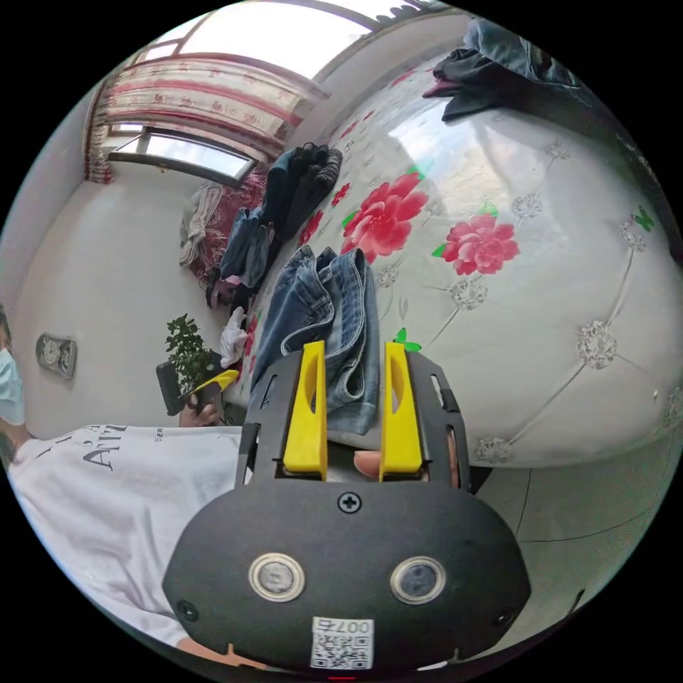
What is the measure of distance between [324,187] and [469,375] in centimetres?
68.4

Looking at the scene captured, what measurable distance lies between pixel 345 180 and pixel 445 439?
2.212 ft

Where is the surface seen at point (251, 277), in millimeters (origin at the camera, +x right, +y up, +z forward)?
(-438, 351, 905)

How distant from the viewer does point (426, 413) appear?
0.073 metres

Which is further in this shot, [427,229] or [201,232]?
[201,232]

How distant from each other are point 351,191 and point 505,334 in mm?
498

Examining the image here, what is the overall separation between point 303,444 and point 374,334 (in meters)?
0.195

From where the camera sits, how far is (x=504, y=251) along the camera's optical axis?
13.7 centimetres

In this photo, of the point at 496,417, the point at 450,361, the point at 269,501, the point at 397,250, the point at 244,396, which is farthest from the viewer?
the point at 244,396

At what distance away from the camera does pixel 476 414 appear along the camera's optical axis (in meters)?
0.137

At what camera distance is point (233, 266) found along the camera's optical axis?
0.831m

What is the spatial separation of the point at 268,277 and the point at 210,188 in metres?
1.126

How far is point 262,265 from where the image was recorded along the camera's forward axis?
87.5 cm

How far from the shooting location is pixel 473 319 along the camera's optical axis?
156 mm

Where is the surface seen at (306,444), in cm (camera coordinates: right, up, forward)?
(-1.2, -3.4, 6.6)

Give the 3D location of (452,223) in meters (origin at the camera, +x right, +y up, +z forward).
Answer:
(0.131, 0.146, 0.188)

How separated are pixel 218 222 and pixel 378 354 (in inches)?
63.01

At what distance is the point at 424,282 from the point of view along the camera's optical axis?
0.687 ft

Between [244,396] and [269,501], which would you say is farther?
[244,396]

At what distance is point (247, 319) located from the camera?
1063 mm

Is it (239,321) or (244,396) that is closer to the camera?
(244,396)

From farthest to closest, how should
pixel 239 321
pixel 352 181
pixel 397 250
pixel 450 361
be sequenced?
pixel 239 321
pixel 352 181
pixel 397 250
pixel 450 361

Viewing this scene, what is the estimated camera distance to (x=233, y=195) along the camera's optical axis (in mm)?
1198
